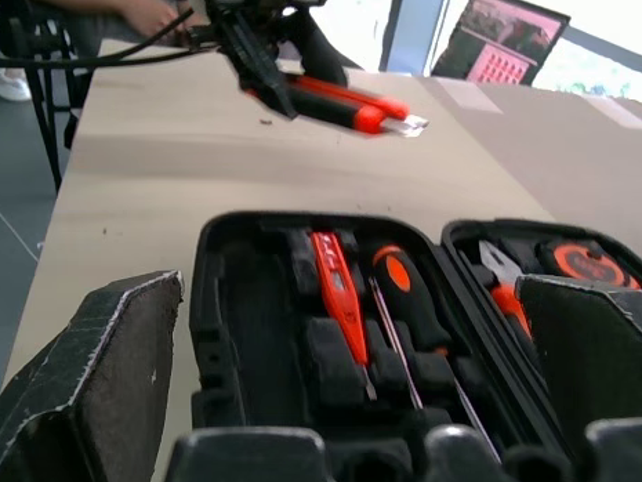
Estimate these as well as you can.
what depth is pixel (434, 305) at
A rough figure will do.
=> 31 centimeters
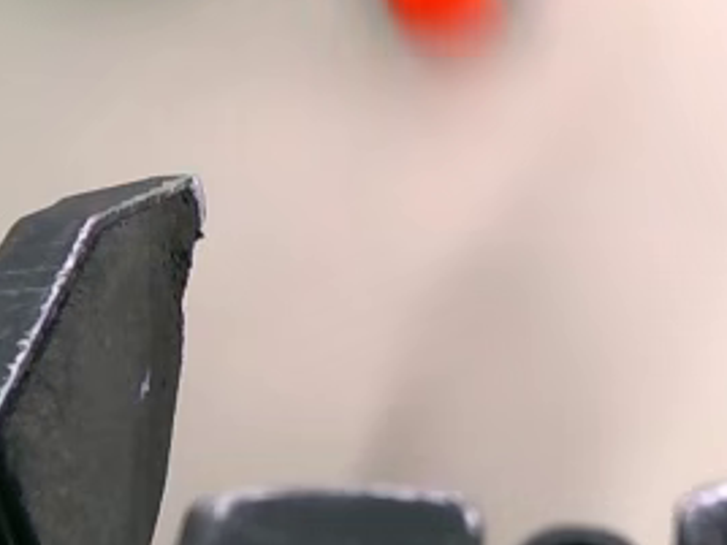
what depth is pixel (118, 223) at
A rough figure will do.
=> 8 centimeters
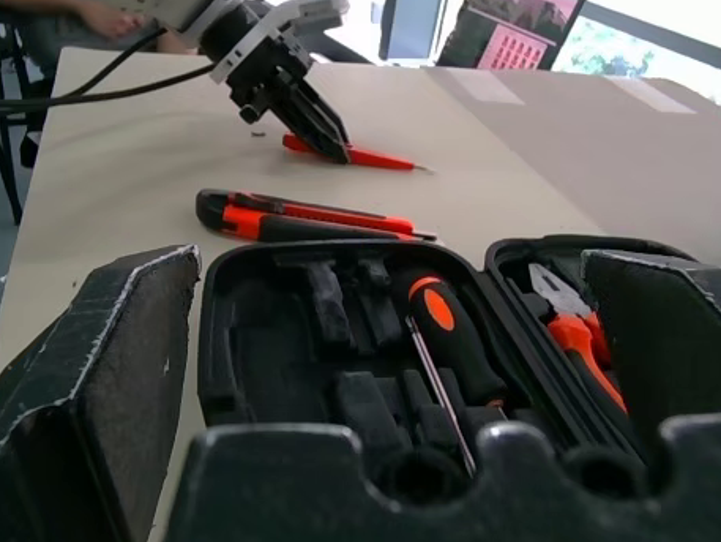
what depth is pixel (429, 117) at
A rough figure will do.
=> 60 centimeters
